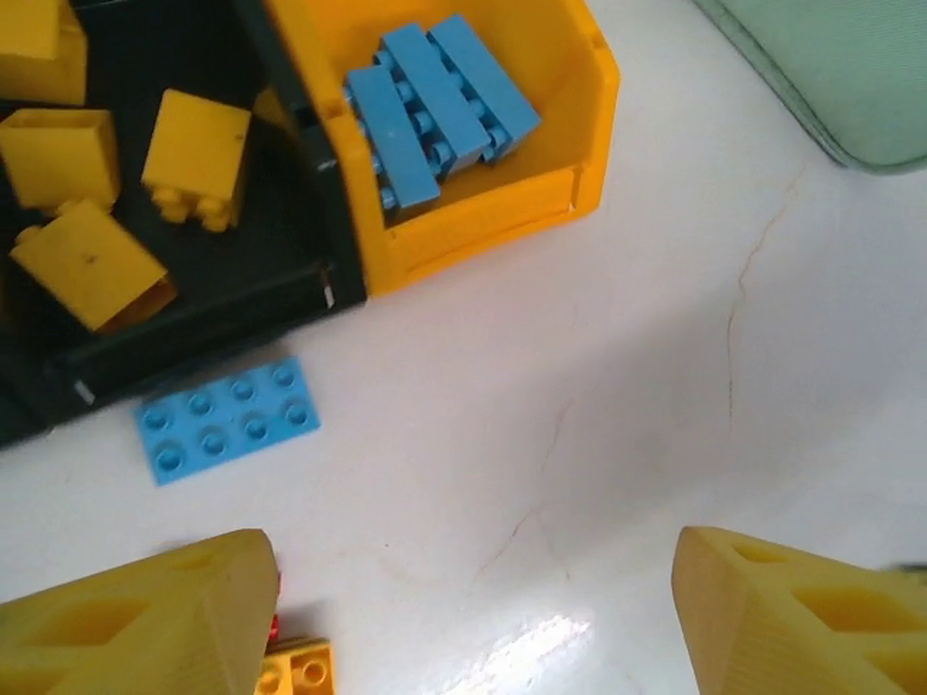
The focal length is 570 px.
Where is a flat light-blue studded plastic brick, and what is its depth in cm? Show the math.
Location: (228, 420)
Opposite edges: (213, 382), (239, 457)
Size in the image = √((239 − 213)² + (457 − 382)²) = 79 px
Real size ≈ 3.1 cm
Distance = focal length × real size ÷ size in the image = 570 × 3.1 ÷ 79 = 22.4 cm
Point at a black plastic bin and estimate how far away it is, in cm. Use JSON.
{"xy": [216, 322], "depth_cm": 20.4}
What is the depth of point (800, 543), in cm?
31.2
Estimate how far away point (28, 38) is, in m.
0.205
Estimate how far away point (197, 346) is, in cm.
20.5
